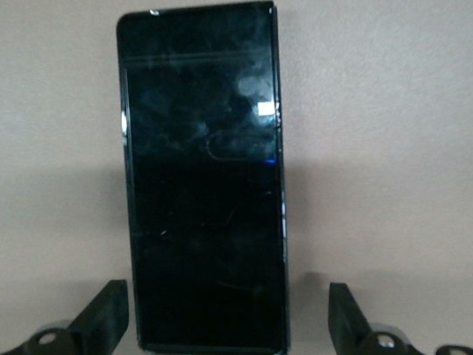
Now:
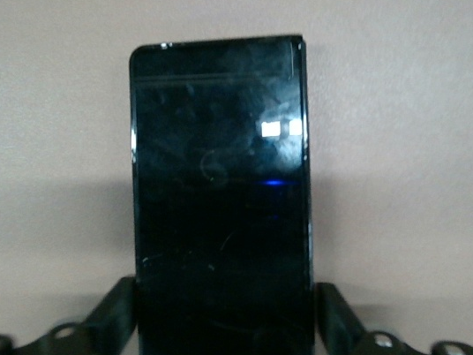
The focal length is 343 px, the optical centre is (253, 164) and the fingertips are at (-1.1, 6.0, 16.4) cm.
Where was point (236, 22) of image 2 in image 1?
out of view
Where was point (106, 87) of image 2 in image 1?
[96, 54]
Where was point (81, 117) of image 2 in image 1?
[74, 84]
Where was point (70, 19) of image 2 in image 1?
out of view
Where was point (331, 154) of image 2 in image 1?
[303, 112]
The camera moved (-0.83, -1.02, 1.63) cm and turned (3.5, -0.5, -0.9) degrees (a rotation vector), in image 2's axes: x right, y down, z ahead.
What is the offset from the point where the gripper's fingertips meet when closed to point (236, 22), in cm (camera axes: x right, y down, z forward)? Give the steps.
In image 1: out of view, so can't triangulate
Estimated depth ≈ 14.6 cm
Right of the camera = (x − centre x) × depth ÷ focal length = (236 − 253) × 14.6 ÷ 343 = -0.7 cm
Down from the camera = (y − centre y) × depth ÷ focal length = (22 − 164) × 14.6 ÷ 343 = -6.0 cm
From the fingertips = (right, down, depth) − fingertips = (-0.7, -6.0, 14.6) − (-1.1, 6.0, 16.4) = (0.4, -12.0, -1.8) cm
Between the fingers? no
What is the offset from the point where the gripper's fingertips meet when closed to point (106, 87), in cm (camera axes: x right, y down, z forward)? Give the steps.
In image 1: (96, 54)
Lens distortion: small, but the parallax is too slight for a reliable depth
Estimated depth ≈ 15.1 cm
Right of the camera = (x − centre x) × depth ÷ focal length = (106 − 253) × 15.1 ÷ 343 = -6.5 cm
Down from the camera = (y − centre y) × depth ÷ focal length = (87 − 164) × 15.1 ÷ 343 = -3.4 cm
From the fingertips = (right, down, depth) − fingertips = (-6.5, -3.4, 15.1) − (-1.1, 6.0, 16.4) = (-5.4, -9.4, -1.3) cm
Between the fingers? no
